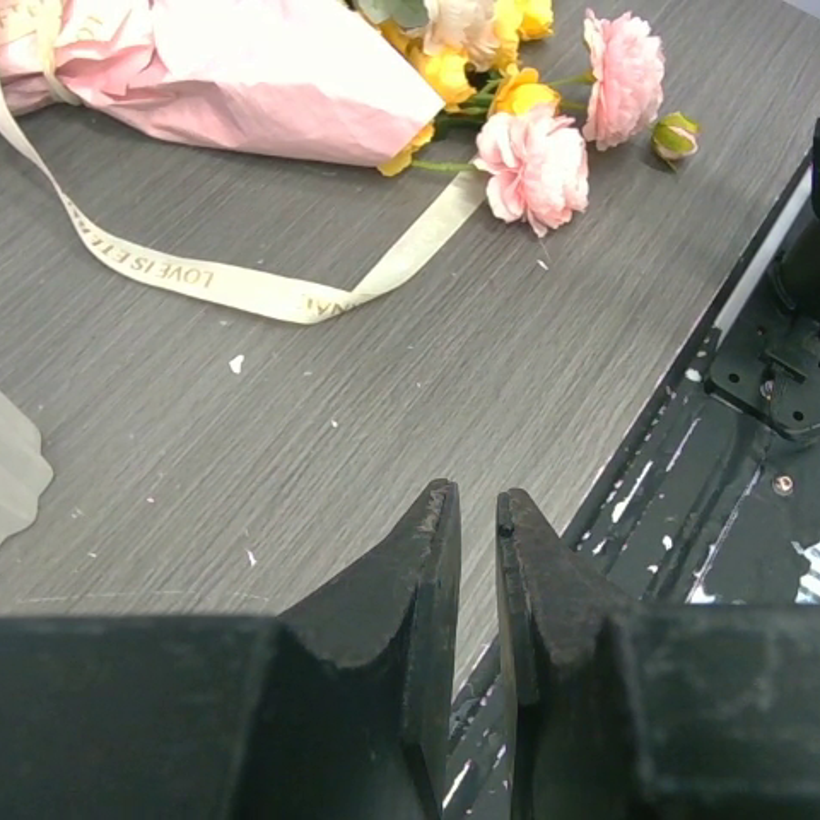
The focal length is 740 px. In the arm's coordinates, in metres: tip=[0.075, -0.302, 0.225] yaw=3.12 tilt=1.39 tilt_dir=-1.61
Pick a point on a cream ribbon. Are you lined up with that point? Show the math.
Cream ribbon: pixel (267, 294)
Spot straight below the gripper: (419, 684)
Offset right in the image: about -0.092 m
Offset up in the image: about 0.197 m
Image right, in the arm's axes = (cos(yaw), sin(yaw)) = (cos(3.12), sin(3.12)) = (-1.000, 0.022)
Image up, in the arm's axes = (-sin(yaw), cos(yaw)) = (-0.022, -1.000)
Move = offset right * image right + offset up * image up = -0.092 * (-1.000, 0.022) + 0.197 * (-0.022, -1.000) = (0.088, -0.199) m
New position = tip + move = (0.075, -0.302) + (0.088, -0.199) = (0.163, -0.501) m
Distance to move = sqrt(0.088^2 + (-0.199)^2) = 0.218 m
Lined up (within 0.02 m)? 0.218 >= 0.02, so no
